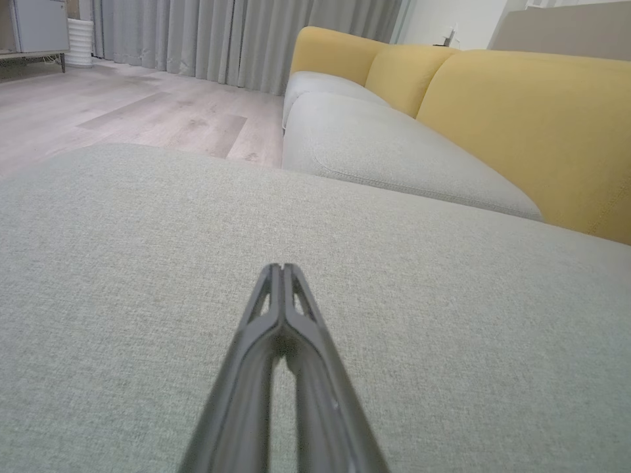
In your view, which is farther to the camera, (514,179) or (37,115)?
(37,115)

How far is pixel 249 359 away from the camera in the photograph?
0.219 ft

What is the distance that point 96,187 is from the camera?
0.30 metres

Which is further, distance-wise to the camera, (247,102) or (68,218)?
(247,102)

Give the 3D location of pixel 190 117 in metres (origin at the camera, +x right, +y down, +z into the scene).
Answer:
(-0.787, -0.752, 1.979)

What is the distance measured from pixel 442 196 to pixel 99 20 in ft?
12.96

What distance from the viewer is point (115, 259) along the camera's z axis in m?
0.22

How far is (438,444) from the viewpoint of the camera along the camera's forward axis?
17.2 centimetres

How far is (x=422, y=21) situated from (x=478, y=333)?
3.09 meters

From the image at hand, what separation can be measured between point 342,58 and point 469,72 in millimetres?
1619

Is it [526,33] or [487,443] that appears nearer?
[487,443]

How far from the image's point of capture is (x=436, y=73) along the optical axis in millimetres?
1557

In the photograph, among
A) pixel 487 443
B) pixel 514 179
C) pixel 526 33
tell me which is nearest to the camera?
pixel 487 443

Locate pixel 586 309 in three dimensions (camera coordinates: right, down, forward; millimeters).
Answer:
(247, 67, 307)

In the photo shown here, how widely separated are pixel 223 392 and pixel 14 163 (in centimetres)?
142.9

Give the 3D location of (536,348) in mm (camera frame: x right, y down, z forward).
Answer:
(163, 83, 246)

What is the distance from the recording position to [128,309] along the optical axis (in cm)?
18.5

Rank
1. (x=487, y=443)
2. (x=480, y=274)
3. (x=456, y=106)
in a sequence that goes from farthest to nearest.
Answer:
(x=456, y=106), (x=480, y=274), (x=487, y=443)

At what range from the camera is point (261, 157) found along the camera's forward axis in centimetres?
165.9

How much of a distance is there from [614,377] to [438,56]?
68.27 inches

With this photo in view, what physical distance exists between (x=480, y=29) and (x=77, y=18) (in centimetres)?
303.7

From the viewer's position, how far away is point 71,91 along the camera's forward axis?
190.1cm

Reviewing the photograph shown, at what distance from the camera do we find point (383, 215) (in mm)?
378
